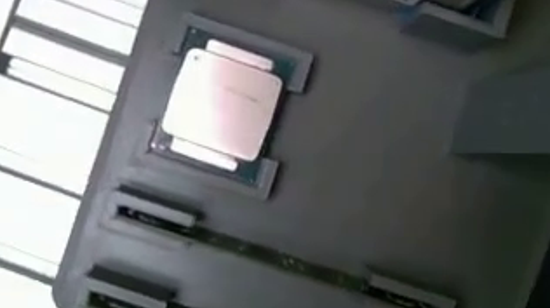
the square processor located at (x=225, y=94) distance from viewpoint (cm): 28.4
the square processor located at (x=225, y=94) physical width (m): 0.042
